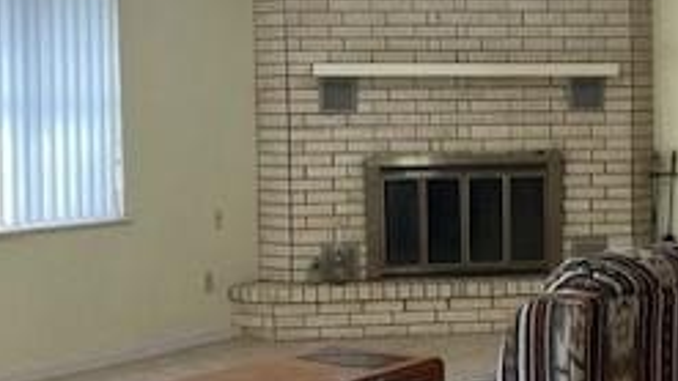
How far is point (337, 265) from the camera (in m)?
7.895
